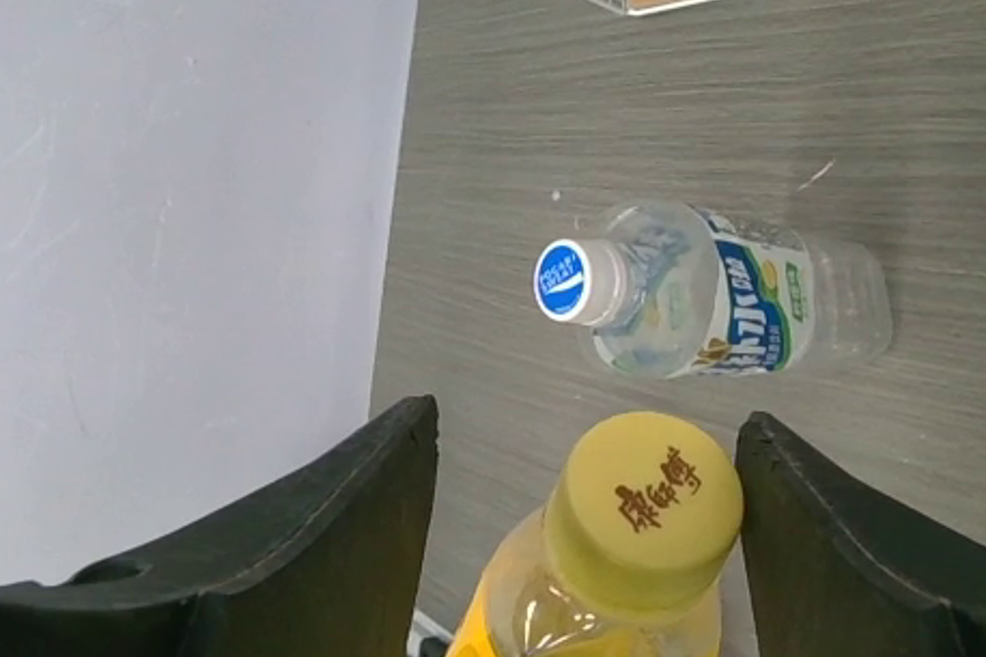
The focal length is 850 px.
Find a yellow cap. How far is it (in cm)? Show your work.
Pixel: (644, 509)
Opposite edges: (600, 607), (688, 422)
Size in the image = sqrt((688 - 600)^2 + (607 - 422)^2) = 205 px
Physical size ≈ 3.3 cm
Depth = focal length * physical size / size in the image = 850 * 3.3 / 205 = 13.7 cm
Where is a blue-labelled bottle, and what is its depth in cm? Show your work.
Pixel: (683, 289)
Opposite edges: (712, 212), (712, 373)
Size in the image = 373 - 212 = 161 px
Physical size ≈ 6.4 cm
Depth = focal length * physical size / size in the image = 850 * 6.4 / 161 = 33.8 cm
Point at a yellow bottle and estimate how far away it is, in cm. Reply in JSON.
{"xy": [582, 655], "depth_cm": 14.8}
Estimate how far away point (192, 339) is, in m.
0.722
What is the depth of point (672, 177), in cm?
52.3
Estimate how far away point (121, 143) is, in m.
0.655
